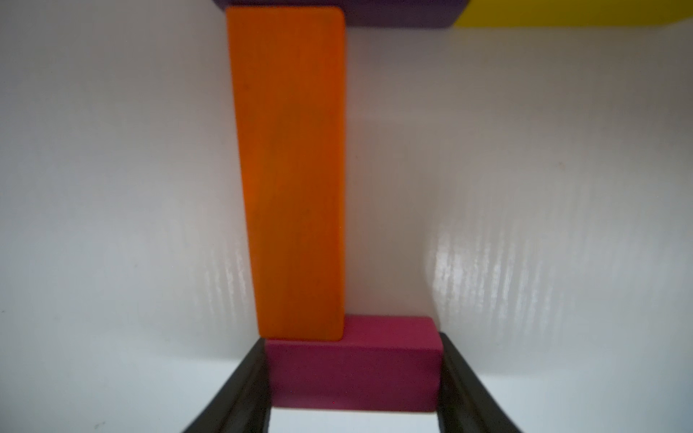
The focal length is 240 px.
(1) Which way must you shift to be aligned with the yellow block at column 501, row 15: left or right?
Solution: Right.
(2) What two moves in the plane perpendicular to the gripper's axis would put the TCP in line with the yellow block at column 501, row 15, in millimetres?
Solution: Right 43 mm and up 104 mm.
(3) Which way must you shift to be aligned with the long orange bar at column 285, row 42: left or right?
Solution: Left.
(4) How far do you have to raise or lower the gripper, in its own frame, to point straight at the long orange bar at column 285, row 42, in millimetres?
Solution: Up 96 mm.
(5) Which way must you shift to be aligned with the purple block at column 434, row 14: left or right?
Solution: Right.
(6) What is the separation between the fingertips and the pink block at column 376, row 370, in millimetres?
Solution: About 16 mm.
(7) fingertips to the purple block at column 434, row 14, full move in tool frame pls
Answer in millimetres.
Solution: Right 22 mm, up 103 mm and forward 16 mm.
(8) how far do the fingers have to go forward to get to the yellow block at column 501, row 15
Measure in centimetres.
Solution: About 2.3 cm.
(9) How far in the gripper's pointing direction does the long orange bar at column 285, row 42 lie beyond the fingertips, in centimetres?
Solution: About 0.9 cm.
